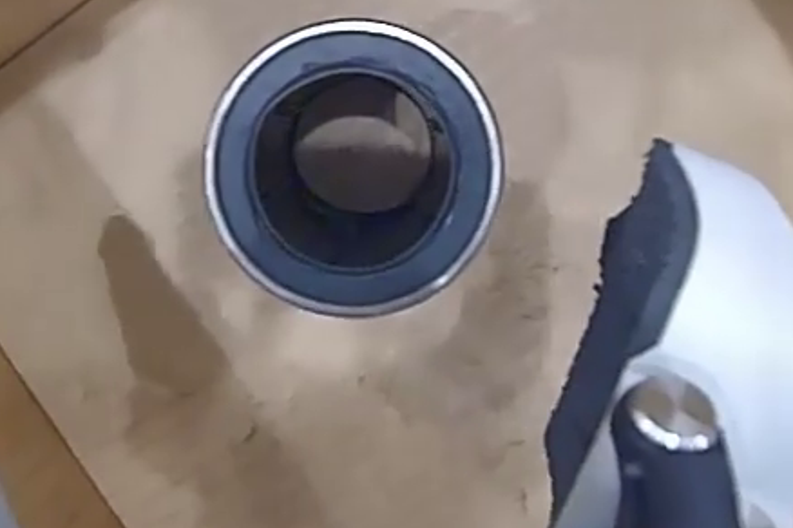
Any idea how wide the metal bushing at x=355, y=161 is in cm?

5.0 cm.

